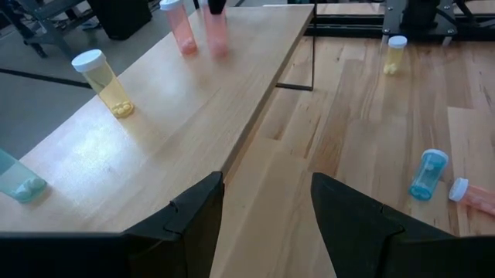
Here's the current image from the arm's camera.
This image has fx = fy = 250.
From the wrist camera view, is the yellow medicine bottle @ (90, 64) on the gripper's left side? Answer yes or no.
yes
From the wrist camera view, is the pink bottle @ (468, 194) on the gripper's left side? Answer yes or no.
no
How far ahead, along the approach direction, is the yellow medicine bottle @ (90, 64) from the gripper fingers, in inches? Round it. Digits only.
5
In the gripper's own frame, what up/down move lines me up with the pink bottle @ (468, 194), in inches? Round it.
4 down
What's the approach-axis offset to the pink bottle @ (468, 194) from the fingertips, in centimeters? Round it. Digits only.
14
